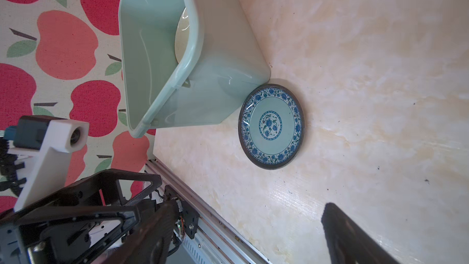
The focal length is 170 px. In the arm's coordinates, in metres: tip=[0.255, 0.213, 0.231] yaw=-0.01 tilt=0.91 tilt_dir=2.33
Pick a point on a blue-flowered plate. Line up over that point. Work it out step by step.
Blue-flowered plate: at (271, 125)
Going straight down, the gripper lands at: (342, 166)
Gap right in the image ≈ -0.120 m
Gap up in the image ≈ 0.065 m
Image right, in the arm's axes = (cos(yaw), sin(yaw)) = (cos(-0.01), sin(-0.01)) = (1.000, -0.010)
Image up, in the arm's axes = (-sin(yaw), cos(yaw)) = (0.010, 1.000)
Move = gap right · image right + gap up · image up = -0.120 · (1.000, -0.010) + 0.065 · (0.010, 1.000) = (-0.119, 0.066) m
Goal = tip + move = (0.255, 0.213) + (-0.119, 0.066) = (0.136, 0.279) m
Length of the move = √((-0.119)² + 0.066²) = 0.136 m
Lined up before moving (within 0.02 m)? 0.136 ≥ 0.02, so no
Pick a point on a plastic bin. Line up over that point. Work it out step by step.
Plastic bin: at (223, 68)
Going straight down, the gripper lands at: (342, 166)
Gap right in the image ≈ -0.118 m
Gap up in the image ≈ 0.135 m
Image right, in the arm's axes = (cos(yaw), sin(yaw)) = (cos(-0.01), sin(-0.01)) = (1.000, -0.010)
Image up, in the arm's axes = (-sin(yaw), cos(yaw)) = (0.010, 1.000)
Move = gap right · image right + gap up · image up = -0.118 · (1.000, -0.010) + 0.135 · (0.010, 1.000) = (-0.117, 0.136) m
Goal = tip + move = (0.255, 0.213) + (-0.117, 0.136) = (0.138, 0.349) m
Length of the move = √((-0.117)² + 0.136²) = 0.179 m
Lined up before moving (within 0.02 m)? 0.179 ≥ 0.02, so no
